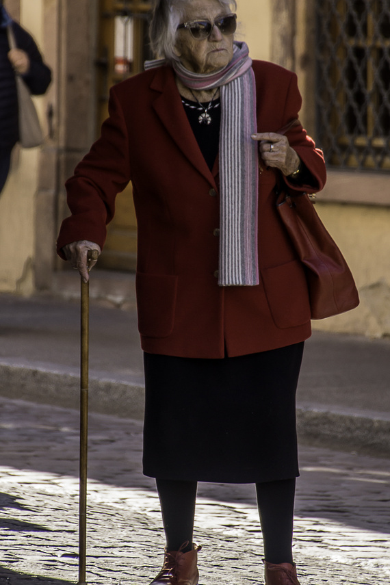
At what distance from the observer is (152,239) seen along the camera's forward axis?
27.6ft

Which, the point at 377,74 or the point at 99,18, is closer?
the point at 377,74

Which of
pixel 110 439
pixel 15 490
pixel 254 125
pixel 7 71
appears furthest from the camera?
pixel 7 71

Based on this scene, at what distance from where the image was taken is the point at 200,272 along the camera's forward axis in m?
8.31

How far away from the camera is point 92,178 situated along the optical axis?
8427 mm

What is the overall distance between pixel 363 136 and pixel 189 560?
10380 millimetres

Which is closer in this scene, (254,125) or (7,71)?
(254,125)

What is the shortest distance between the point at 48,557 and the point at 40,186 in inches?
486

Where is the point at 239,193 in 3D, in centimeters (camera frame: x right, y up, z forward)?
(13, 28, 812)

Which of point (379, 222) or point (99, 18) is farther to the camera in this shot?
point (99, 18)

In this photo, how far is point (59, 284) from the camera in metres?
21.3

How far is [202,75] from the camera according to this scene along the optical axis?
8.26 metres

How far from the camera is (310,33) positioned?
18.9 metres

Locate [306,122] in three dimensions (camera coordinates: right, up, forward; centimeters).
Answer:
(75, 114, 1914)

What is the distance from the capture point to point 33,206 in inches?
849

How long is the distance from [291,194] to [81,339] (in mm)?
759

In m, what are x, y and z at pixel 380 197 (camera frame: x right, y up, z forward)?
(1.17, 0.60, 18.02)

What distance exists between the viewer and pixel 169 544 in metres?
8.66

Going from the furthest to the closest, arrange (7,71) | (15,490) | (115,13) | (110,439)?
(115,13) > (7,71) > (110,439) > (15,490)

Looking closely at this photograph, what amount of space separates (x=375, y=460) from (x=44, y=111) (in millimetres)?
8812

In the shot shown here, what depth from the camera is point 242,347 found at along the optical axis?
823 cm

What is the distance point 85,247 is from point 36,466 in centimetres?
397

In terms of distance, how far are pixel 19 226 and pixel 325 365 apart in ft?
19.4
